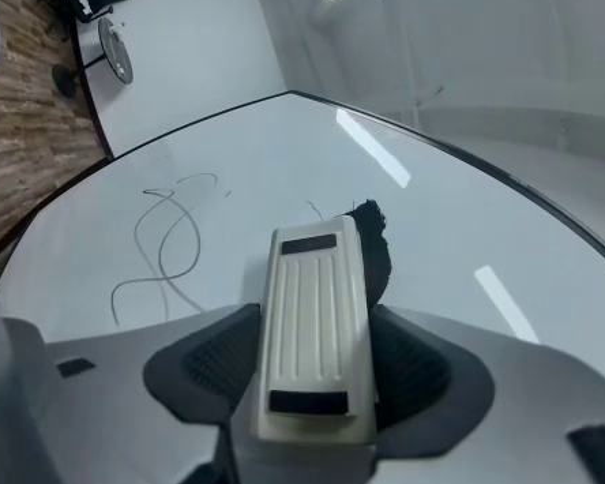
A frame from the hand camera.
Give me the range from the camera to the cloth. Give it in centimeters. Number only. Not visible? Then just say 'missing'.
missing
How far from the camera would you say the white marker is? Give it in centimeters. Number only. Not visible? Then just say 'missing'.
missing
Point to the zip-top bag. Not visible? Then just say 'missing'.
missing
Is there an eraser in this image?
yes
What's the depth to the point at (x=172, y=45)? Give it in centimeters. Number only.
150.2
